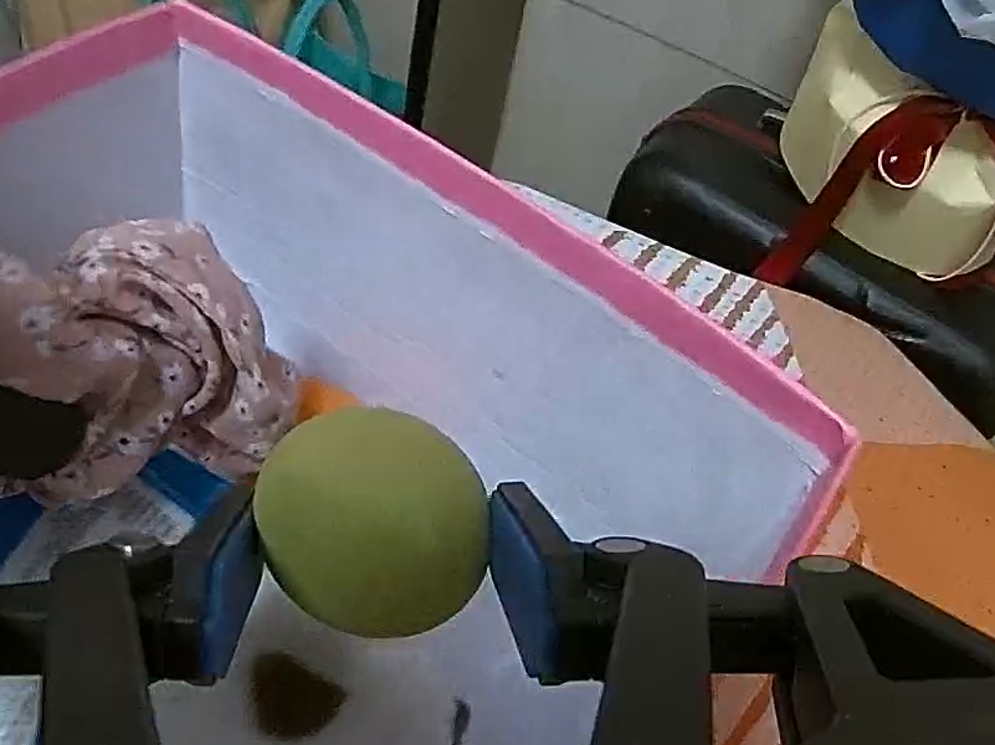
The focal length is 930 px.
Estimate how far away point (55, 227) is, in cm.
25.2
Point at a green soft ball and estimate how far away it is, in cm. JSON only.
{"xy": [370, 507], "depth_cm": 12.7}
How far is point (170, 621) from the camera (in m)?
0.092
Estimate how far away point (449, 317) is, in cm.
22.5
